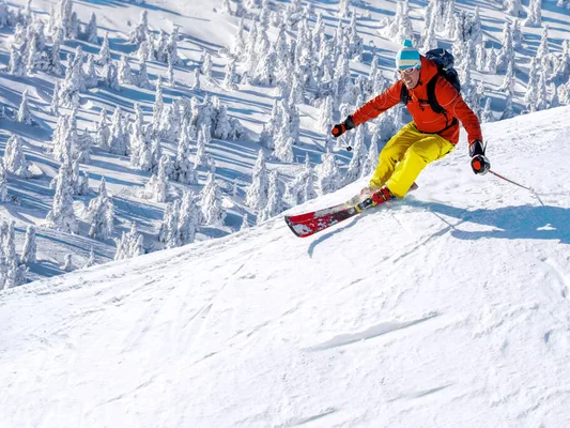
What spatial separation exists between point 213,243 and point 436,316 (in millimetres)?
5976

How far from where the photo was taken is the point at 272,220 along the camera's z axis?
13.0 meters

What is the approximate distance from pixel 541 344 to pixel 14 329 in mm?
7341

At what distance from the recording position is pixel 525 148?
13.0m

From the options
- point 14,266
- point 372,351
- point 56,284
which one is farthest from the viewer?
point 14,266

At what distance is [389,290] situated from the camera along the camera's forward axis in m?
8.92

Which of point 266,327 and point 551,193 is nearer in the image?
point 266,327

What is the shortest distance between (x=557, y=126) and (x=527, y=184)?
11.3ft

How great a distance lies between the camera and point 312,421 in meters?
7.51

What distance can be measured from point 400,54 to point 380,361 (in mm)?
4347

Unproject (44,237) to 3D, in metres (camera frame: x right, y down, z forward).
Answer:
(-24.80, 2.37, 77.23)

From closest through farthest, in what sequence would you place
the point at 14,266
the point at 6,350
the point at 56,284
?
the point at 6,350 < the point at 56,284 < the point at 14,266

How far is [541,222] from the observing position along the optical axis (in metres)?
9.84

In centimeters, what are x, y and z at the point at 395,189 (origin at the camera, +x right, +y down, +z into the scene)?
(156, -34, 1068)

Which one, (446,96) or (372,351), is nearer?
(372,351)

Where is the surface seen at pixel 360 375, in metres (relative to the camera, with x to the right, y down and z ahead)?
(0.79, 1.68, 7.85)

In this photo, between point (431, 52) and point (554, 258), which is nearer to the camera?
point (554, 258)

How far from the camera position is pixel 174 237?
257 feet

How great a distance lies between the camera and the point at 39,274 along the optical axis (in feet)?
230

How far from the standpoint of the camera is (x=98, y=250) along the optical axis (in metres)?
77.6

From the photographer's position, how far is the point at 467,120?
1028 centimetres

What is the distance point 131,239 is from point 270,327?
220 feet

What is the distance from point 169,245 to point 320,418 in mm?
70029
